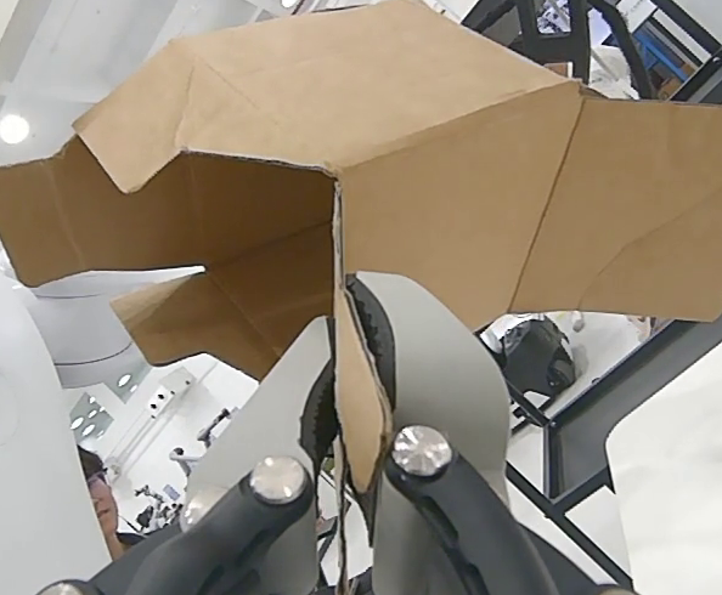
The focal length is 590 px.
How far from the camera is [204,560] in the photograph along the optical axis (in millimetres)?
71

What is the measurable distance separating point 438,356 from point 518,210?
8.3 centimetres

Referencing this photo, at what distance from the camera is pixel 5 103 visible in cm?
379.4

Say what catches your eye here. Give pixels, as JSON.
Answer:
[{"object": "carton", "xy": [455, 166]}]

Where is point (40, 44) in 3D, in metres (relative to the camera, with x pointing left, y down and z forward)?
(2.068, -1.597, 3.724)

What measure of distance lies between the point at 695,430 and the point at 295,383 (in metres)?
0.478

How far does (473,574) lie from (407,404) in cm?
3.1

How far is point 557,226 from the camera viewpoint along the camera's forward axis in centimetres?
17.8

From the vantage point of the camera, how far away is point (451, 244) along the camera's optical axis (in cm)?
16.5

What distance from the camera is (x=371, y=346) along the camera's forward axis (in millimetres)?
110

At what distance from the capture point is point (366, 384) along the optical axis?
10.2 centimetres

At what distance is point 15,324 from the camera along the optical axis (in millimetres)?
355

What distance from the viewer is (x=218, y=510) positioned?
0.250 ft

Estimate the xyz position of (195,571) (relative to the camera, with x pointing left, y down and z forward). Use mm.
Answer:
(19, 32, 69)
